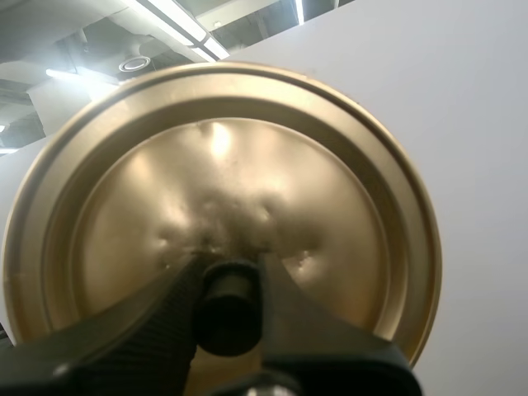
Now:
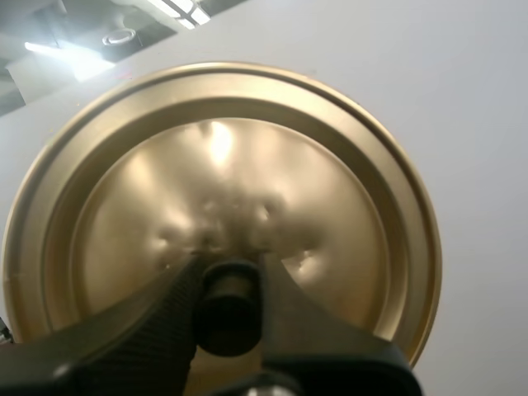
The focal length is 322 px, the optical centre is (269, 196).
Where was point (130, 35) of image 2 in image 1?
[145, 62]
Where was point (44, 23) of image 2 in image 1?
[65, 51]
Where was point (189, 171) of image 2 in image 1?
moved
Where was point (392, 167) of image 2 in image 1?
moved
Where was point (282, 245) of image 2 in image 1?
moved
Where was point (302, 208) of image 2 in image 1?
moved
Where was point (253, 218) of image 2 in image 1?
moved
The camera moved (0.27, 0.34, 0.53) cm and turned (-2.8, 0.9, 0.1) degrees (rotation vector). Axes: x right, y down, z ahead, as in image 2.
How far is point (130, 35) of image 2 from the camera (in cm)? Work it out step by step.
In image 1: (145, 62)
Lens distortion: small
Corrected for the turn = (145, 62) rotated by (2.8, -0.9, -0.1) degrees = (136, 42)
Parallax in y = 42 - 35 = 7 px, too small to triangulate
Estimated depth ~ 24.3 cm
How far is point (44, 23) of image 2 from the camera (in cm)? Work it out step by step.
In image 1: (65, 51)
Lens distortion: small
Corrected for the turn = (65, 51) rotated by (2.8, -0.9, -0.1) degrees = (53, 30)
Parallax in x = 53 - 44 = 9 px, too small to triangulate
Estimated depth ~ 25.5 cm
